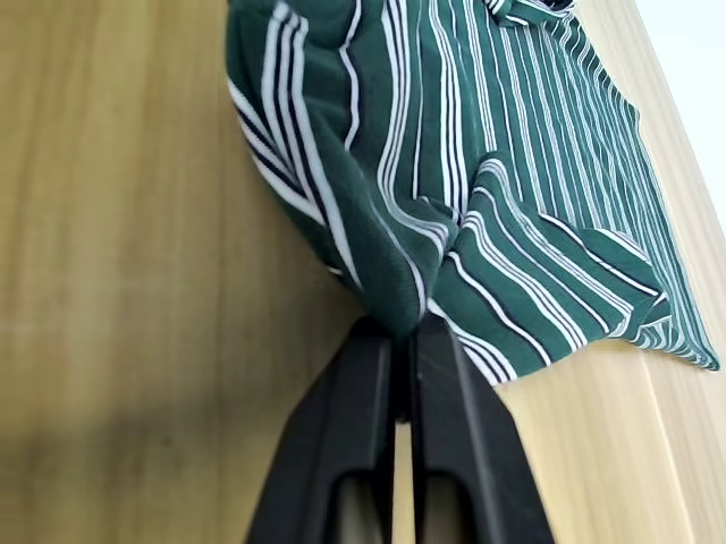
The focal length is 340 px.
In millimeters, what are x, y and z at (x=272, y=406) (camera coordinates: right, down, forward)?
(-26, 32, 96)

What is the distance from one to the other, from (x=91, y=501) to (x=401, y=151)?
13.7 centimetres

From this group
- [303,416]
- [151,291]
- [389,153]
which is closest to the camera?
[303,416]

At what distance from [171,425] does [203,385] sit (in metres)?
0.011

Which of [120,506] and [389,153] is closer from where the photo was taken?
[120,506]

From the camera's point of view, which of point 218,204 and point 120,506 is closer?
point 120,506

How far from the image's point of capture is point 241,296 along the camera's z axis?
3.90 inches

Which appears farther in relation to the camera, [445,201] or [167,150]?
[445,201]

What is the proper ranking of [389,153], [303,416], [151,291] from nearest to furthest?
[303,416] → [151,291] → [389,153]

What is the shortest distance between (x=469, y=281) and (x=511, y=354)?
0.035m

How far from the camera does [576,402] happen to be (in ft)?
0.578

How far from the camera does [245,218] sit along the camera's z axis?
0.107m

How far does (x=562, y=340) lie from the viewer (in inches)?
6.15

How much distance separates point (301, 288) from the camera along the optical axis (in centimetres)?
11.1

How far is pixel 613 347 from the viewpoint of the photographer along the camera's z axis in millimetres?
203

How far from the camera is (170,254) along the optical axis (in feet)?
0.303

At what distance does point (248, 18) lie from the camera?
0.357 feet

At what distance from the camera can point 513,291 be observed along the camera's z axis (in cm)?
14.8

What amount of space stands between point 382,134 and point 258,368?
94mm

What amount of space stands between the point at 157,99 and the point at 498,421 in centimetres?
12.4

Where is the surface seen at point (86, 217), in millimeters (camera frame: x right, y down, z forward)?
(-69, -18, 86)

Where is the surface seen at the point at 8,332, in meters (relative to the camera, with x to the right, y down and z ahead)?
(-0.078, 0.009, 0.074)

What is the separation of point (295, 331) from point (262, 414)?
0.025m
